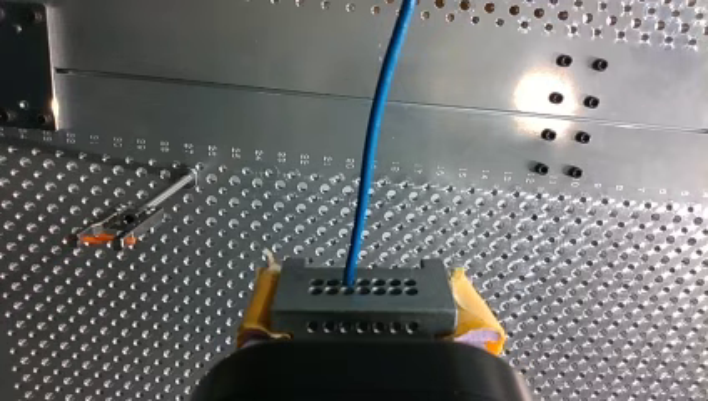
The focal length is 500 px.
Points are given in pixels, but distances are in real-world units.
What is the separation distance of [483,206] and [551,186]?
0.203ft

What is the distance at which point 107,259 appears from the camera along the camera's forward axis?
0.464 m

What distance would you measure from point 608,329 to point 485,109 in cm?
25.1

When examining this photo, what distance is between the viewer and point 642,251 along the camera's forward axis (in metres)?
0.467

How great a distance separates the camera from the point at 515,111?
0.427 meters

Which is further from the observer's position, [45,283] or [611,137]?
[45,283]

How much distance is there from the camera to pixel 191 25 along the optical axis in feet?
1.326

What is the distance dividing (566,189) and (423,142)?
0.136 m

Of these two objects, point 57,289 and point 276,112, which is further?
point 57,289

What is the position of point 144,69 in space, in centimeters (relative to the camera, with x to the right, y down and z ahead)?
(-17.4, -11.9, 41.4)

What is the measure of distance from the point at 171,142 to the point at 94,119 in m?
0.065

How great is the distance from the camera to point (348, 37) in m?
0.408

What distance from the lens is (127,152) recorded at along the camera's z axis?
1.427 feet

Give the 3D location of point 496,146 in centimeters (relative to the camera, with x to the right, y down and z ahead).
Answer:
(12.2, -5.9, 43.6)

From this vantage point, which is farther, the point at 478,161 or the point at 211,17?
the point at 478,161

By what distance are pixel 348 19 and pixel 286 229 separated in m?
0.187

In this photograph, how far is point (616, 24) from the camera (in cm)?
40.7

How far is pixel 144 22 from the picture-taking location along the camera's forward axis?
40.3 centimetres

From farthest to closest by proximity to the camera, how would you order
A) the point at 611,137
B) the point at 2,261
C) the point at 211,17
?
the point at 2,261, the point at 611,137, the point at 211,17

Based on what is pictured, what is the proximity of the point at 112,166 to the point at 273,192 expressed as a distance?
0.139 m

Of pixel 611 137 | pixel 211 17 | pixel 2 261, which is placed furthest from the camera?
pixel 2 261

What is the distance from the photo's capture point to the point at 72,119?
426 millimetres

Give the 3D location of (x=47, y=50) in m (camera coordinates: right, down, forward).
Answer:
(-0.248, -0.132, 0.406)
